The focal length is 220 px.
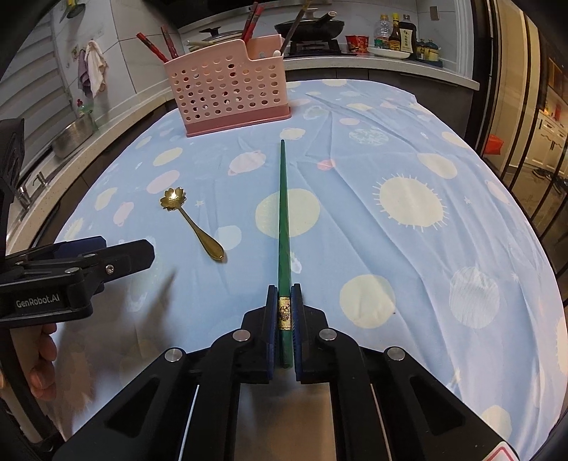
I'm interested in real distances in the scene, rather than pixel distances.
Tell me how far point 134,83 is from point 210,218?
0.971m

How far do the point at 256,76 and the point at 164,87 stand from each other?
943mm

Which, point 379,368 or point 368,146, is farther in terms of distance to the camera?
point 368,146

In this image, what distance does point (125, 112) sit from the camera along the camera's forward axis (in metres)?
0.591

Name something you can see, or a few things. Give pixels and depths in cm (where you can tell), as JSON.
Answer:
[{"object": "green chopstick", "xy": [283, 213], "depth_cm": 16.9}, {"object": "steel sink", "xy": [71, 135]}, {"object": "pink perforated utensil holder", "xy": [231, 89], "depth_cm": 26.6}]

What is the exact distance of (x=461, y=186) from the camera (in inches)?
6.69

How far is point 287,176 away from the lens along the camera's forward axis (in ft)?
0.669

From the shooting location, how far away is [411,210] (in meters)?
0.157

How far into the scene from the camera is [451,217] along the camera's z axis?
14.8 centimetres

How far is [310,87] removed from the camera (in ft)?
1.386

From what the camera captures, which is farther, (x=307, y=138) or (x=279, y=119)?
(x=279, y=119)

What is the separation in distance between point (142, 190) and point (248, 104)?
19.8cm

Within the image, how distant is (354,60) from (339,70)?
71mm

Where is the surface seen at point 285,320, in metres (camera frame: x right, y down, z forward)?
(0.000, 0.044, 0.113)

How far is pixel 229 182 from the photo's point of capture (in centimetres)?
21.1

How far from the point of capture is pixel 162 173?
9.96 inches

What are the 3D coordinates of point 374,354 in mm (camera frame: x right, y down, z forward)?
(33, 43, 70)

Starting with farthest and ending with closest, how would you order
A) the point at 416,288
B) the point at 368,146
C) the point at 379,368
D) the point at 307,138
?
the point at 307,138 > the point at 368,146 > the point at 416,288 > the point at 379,368
